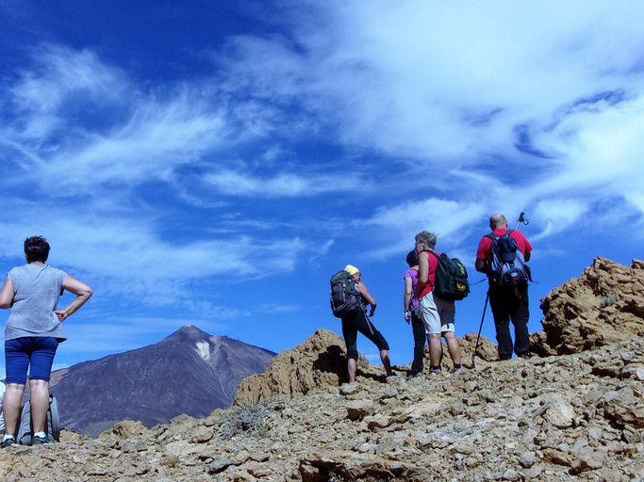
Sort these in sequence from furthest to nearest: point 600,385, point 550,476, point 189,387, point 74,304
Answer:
point 189,387, point 74,304, point 600,385, point 550,476

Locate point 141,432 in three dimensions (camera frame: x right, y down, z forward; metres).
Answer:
(-2.71, 2.90, 9.12)

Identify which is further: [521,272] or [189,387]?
[189,387]

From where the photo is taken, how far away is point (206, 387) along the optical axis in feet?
99.3

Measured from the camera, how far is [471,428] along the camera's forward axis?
5891 millimetres

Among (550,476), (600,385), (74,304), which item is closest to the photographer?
(550,476)

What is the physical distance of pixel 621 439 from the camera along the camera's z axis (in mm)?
5144

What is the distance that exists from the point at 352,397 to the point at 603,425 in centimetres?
361

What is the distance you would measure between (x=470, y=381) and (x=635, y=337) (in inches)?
95.4

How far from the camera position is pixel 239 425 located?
25.8 feet

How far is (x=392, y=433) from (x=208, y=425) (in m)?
3.07

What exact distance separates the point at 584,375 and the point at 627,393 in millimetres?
1049

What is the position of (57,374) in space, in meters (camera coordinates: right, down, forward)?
(-13.39, 6.75, 30.70)

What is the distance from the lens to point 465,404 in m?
6.68

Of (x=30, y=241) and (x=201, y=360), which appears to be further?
(x=201, y=360)

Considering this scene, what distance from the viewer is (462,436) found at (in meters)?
5.80

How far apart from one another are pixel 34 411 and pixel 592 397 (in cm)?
657

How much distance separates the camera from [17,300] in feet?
24.9

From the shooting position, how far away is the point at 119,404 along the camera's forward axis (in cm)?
2852

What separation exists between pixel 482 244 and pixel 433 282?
93 centimetres

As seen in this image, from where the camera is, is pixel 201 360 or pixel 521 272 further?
pixel 201 360

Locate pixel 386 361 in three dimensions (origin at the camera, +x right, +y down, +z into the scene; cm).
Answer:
(104, 197, 973)

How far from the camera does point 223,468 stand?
661cm
